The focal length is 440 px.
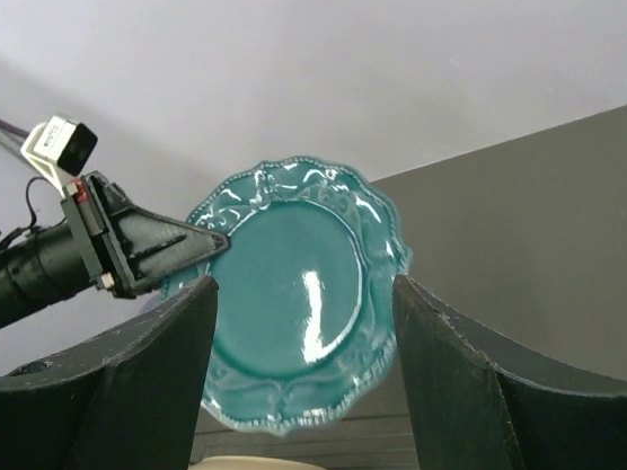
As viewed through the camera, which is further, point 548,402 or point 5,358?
point 5,358

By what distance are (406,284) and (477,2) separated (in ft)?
1.75

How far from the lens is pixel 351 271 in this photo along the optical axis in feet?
1.01

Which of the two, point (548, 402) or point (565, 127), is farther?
point (565, 127)

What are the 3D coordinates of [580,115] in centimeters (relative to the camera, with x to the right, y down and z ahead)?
(39.2, -17.6, 63.8)

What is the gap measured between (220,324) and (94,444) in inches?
11.38

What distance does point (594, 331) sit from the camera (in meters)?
0.47

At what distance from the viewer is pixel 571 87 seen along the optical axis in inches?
23.87

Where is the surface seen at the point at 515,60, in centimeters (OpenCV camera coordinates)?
(27.4, -23.6, 58.7)

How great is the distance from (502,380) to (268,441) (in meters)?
0.60

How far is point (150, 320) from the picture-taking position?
0.334 ft

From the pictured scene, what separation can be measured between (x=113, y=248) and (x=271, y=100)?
434mm

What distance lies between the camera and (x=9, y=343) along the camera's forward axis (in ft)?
2.52

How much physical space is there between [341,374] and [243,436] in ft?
1.36

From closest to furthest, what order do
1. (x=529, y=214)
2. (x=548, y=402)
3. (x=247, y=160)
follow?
(x=548, y=402)
(x=529, y=214)
(x=247, y=160)

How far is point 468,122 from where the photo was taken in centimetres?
67.7

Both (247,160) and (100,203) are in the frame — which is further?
(247,160)

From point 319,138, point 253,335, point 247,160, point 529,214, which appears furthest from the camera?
point 247,160

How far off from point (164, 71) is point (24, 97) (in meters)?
0.29

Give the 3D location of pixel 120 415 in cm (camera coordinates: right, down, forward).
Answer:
(-3.2, 3.0, 7.4)

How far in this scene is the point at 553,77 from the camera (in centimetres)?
59.8

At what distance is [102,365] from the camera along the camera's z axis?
75mm

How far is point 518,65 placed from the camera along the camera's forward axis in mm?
594
